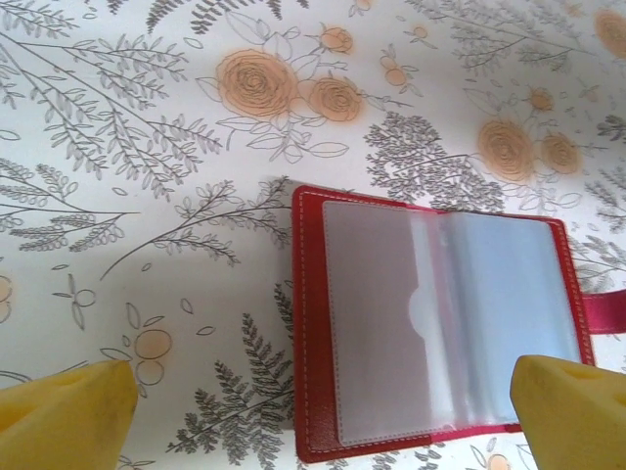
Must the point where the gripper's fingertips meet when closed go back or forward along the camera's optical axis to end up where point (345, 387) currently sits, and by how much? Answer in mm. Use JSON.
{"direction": "forward", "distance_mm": 50}

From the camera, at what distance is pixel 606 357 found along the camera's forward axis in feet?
0.65

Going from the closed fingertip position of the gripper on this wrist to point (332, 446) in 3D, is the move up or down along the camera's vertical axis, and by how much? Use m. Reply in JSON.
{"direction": "down", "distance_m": 0.040}

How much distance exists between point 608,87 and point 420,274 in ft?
0.73

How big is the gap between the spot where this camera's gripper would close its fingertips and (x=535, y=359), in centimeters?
5.2

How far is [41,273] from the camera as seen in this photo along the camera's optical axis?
139 millimetres

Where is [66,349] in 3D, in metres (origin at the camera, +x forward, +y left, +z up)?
(0.135, 0.089, -0.040)

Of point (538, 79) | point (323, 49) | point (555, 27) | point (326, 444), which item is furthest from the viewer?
point (555, 27)

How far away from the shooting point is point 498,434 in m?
0.17

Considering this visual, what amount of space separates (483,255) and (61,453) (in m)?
0.18

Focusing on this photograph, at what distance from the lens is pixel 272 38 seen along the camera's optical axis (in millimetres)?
200

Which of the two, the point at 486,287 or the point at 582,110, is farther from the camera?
the point at 582,110

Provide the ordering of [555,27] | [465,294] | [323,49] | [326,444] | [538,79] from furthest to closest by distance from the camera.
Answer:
[555,27] → [538,79] → [323,49] → [465,294] → [326,444]

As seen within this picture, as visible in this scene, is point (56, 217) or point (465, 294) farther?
point (465, 294)

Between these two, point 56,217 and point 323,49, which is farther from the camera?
point 323,49

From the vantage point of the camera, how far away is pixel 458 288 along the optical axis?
17.9 cm

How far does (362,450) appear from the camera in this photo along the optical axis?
13.7 centimetres

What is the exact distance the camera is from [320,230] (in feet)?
0.52

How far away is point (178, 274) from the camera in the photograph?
0.15 meters

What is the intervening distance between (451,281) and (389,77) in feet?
0.39

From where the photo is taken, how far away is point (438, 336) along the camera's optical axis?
16.8 cm

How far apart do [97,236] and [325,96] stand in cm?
12.6

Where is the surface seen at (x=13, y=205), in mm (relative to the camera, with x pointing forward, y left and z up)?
(143, 115, 12)

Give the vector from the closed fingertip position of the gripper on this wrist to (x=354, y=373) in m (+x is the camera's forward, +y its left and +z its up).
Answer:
(0.054, -0.013, -0.019)

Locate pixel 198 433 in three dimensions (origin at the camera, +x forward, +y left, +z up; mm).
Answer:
(138, 43, -72)

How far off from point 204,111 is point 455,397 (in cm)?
16.8
